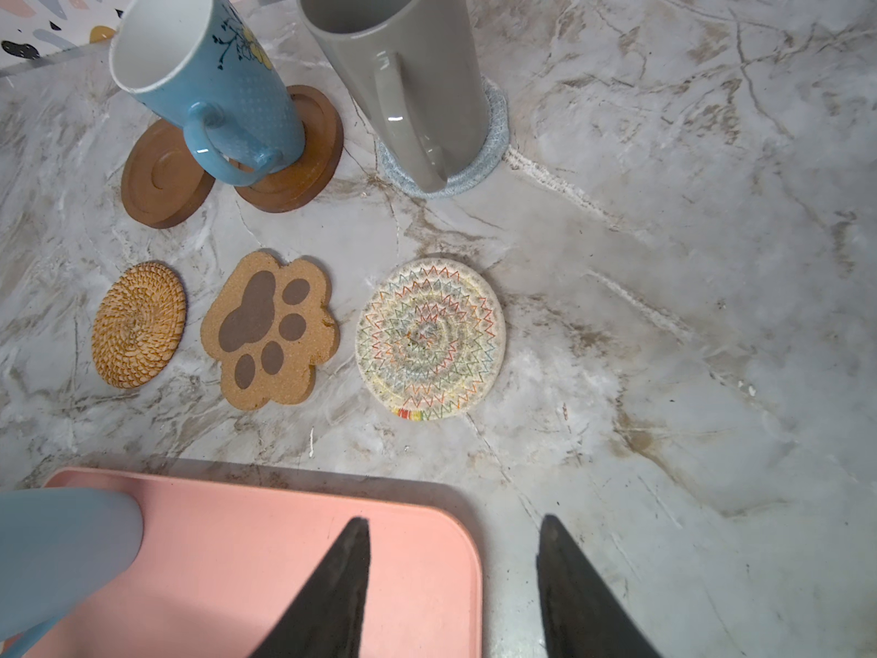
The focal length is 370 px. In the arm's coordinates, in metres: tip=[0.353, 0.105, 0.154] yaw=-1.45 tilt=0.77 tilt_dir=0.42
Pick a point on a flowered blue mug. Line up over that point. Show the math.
Flowered blue mug: at (189, 58)
Spot straight below the gripper: (518, 478)
Offset right in the image ≈ -0.163 m
Offset up in the image ≈ 0.213 m
Image right, in the arm's axes = (cos(yaw), sin(yaw)) = (cos(-1.45), sin(-1.45)) = (0.121, -0.993)
Image up, in the arm's axes = (-sin(yaw), cos(yaw)) = (0.993, 0.121)
Move = offset right × image right + offset up × image up = -0.163 × (0.121, -0.993) + 0.213 × (0.993, 0.121) = (0.192, 0.188) m
Target = tip + move = (0.353, 0.105) + (0.192, 0.188) = (0.545, 0.293) m
Distance to move = √(0.192² + 0.188²) = 0.269 m
Lined up before the move (within 0.02 m)? 0.269 ≥ 0.02, so no
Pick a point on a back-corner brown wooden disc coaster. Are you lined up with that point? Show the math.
Back-corner brown wooden disc coaster: at (167, 186)
Spot straight below the gripper: (518, 478)
Offset right in the image ≈ -0.319 m
Offset up in the image ≈ 0.232 m
Image right, in the arm's axes = (cos(yaw), sin(yaw)) = (cos(-1.45), sin(-1.45)) = (0.121, -0.993)
Image up, in the arm's axes = (-sin(yaw), cos(yaw)) = (0.993, 0.121)
Move = offset right × image right + offset up × image up = -0.319 × (0.121, -0.993) + 0.232 × (0.993, 0.121) = (0.192, 0.345) m
Target = tip + move = (0.353, 0.105) + (0.192, 0.345) = (0.545, 0.450) m
Distance to move = √(0.192² + 0.345²) = 0.395 m
Lined up (within 0.02 m)? 0.395 ≥ 0.02, so no
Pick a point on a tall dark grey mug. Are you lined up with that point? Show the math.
Tall dark grey mug: at (397, 46)
Spot straight below the gripper: (518, 478)
Offset right in the image ≈ -0.035 m
Offset up in the image ≈ 0.184 m
Image right, in the arm's axes = (cos(yaw), sin(yaw)) = (cos(-1.45), sin(-1.45)) = (0.121, -0.993)
Image up, in the arm's axes = (-sin(yaw), cos(yaw)) = (0.993, 0.121)
Move = offset right × image right + offset up × image up = -0.035 × (0.121, -0.993) + 0.184 × (0.993, 0.121) = (0.178, 0.057) m
Target = tip + move = (0.353, 0.105) + (0.178, 0.057) = (0.531, 0.162) m
Distance to move = √(0.178² + 0.057²) = 0.187 m
Lined up (within 0.02 m)? 0.187 ≥ 0.02, so no
